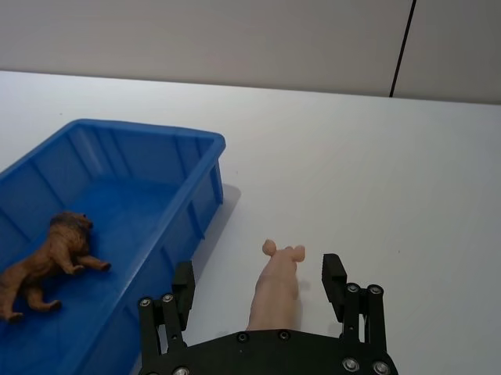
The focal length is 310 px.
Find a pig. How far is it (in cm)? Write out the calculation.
Pixel: (278, 291)
Endpoints: (256, 284), (298, 292)
Size in the image = sqrt((298 - 256)^2 + (292 - 284)^2) = 43 px
Actual size: about 2.8 cm
Depth = focal length * actual size / size in the image = 310 * 2.8 / 43 = 20.2 cm
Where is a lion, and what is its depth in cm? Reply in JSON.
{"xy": [47, 262], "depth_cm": 24.5}
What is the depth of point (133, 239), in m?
0.29
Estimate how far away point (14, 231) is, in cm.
27.2
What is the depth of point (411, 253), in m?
0.26
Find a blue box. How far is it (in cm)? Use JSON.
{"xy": [149, 129], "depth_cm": 30.2}
